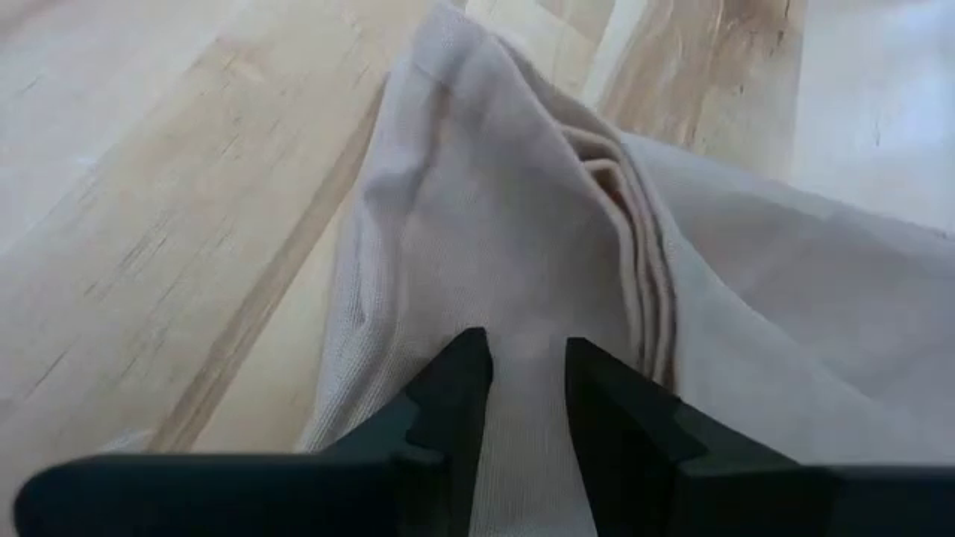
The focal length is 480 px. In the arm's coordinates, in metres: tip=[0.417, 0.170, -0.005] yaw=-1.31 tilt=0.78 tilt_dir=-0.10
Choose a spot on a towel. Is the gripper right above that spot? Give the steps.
Towel: pixel (545, 230)
Going straight down, the gripper lands at: (525, 352)
Gap right in the picture ≈ 0.003 m
Gap up in the picture ≈ 0.028 m
Picture right, in the arm's axes = (cos(yaw), sin(yaw)) = (cos(-1.31), sin(-1.31)) = (0.258, -0.966)
Picture up, in the arm's axes = (-sin(yaw), cos(yaw)) = (0.966, 0.258)
Move = gap right * picture right + gap up * picture up = 0.003 * (0.258, -0.966) + 0.028 * (0.966, 0.258) = (0.028, 0.004) m
Goal = tip + move = (0.417, 0.170) + (0.028, 0.004) = (0.445, 0.174) m
Distance to move = sqrt(0.028^2 + 0.004^2) = 0.028 m
Lined up (within 0.02 m)? 0.028 >= 0.02, so no
